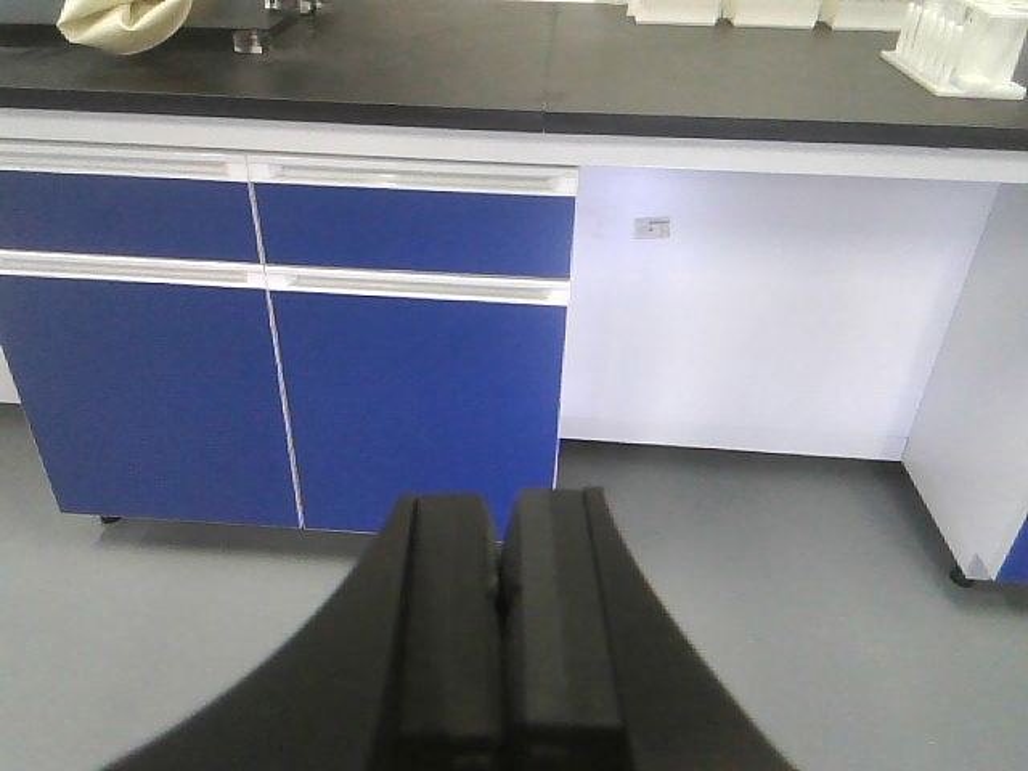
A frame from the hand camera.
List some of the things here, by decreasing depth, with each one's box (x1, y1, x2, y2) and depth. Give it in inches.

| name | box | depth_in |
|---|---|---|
| blue cabinet | [0, 276, 297, 527] | 44.9 |
| blue cabinet | [275, 292, 565, 532] | 43.2 |
| blue cabinet | [0, 170, 259, 262] | 39.1 |
| blue cabinet | [257, 185, 573, 278] | 38.0 |
| white container | [882, 0, 1028, 100] | 36.3 |

